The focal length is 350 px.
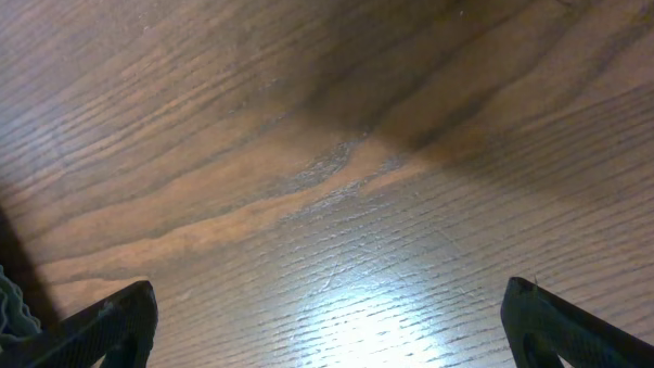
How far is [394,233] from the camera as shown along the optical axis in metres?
0.173

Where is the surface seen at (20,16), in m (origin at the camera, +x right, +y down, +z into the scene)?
(-0.198, -0.108, 0.224)

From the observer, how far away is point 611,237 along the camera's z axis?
14.9 cm

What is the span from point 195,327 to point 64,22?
20.4 centimetres

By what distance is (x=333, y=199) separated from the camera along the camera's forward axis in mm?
179

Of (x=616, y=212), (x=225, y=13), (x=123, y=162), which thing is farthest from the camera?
(x=123, y=162)

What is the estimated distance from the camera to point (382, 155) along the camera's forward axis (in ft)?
0.564

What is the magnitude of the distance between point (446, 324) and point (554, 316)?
0.339 feet

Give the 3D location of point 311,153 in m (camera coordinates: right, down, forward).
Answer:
(-0.008, -0.016, 0.181)

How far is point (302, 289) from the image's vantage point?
186 millimetres

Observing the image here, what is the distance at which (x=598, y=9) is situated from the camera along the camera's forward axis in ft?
0.479

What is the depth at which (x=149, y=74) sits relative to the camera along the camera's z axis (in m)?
0.202

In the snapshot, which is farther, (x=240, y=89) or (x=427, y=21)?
(x=240, y=89)

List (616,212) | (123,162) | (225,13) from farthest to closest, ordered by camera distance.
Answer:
(123,162) → (225,13) → (616,212)

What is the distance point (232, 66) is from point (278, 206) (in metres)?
0.080

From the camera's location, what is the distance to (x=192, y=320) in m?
0.205

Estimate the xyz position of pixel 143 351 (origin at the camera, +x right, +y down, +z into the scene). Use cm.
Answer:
(-4.8, 4.3, 9.1)

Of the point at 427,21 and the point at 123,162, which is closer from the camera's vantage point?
the point at 427,21

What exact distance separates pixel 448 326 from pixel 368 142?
0.096 m

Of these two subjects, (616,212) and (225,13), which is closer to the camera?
(616,212)

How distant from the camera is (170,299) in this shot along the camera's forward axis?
207 millimetres

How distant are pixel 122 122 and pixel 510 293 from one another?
0.713 feet

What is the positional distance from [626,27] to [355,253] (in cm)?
15.2
